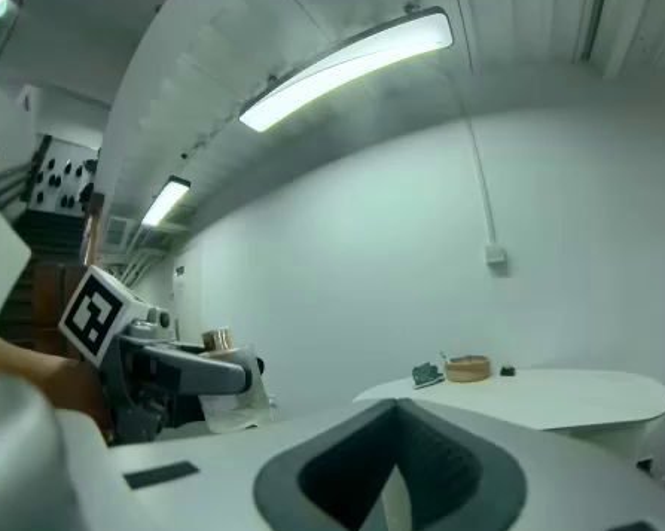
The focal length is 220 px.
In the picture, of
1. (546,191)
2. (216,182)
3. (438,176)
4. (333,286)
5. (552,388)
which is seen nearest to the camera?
(552,388)

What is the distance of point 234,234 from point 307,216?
3.417ft

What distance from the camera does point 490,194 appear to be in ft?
3.129

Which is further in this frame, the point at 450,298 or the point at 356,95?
the point at 356,95

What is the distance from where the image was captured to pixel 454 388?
2.494 ft

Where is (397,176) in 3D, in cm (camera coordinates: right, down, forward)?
(37.9, -55.5, 129.6)

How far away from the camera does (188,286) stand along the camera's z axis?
3047 mm

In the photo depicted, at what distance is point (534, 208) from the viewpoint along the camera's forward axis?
2.642 feet

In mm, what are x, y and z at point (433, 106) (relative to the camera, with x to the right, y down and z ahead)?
(590, -1058, 1208)

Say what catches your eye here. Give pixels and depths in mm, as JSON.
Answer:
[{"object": "table", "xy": [567, 393], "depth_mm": 427}]

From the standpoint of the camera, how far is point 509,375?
72.4cm

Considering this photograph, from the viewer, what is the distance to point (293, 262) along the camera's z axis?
68.40 inches

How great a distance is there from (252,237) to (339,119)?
1.261m

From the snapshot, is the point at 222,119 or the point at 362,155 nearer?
the point at 362,155

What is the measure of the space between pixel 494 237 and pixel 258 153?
2.232 m

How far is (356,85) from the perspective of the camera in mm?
1401

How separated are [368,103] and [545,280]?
1.697 m

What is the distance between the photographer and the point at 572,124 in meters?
0.683
